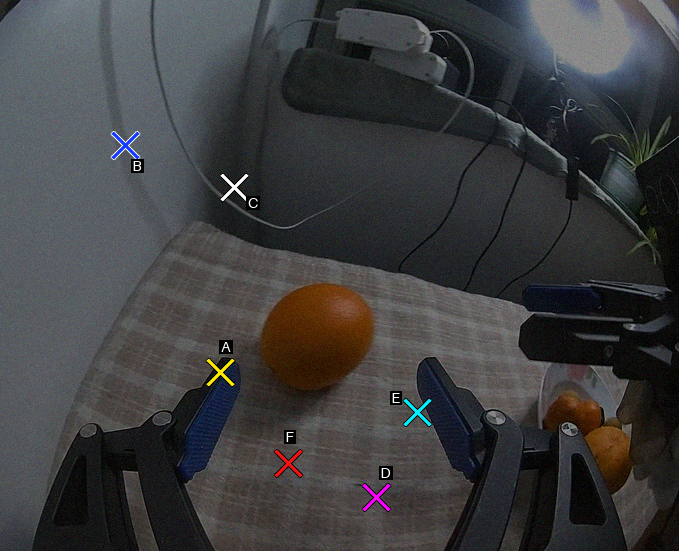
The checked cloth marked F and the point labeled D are 5.8 centimeters apart.
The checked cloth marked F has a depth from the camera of 13.6 centimeters.
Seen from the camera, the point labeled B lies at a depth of 13.4 centimeters.
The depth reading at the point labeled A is 9.9 centimeters.
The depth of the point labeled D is 13.0 centimeters.
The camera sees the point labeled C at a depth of 38.8 centimeters.
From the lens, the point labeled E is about 18.1 centimeters away.
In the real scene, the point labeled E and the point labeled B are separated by 27.9 centimeters, point to point.
